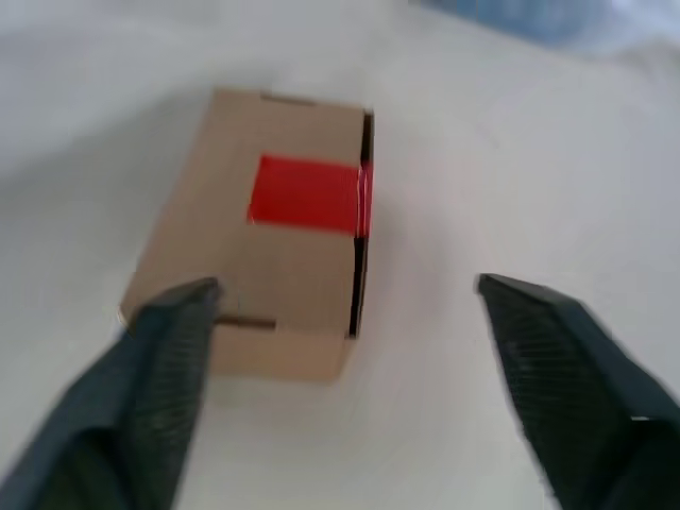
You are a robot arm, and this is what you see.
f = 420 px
distance from camera to point 514,384: 0.084 m.
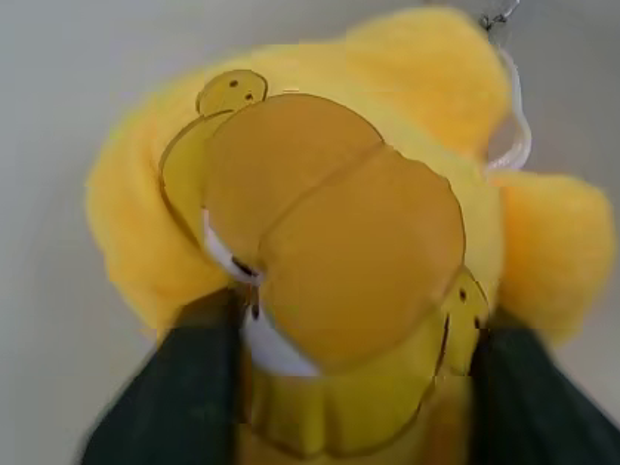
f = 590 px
distance from camera to point 247,176: 0.086 m.
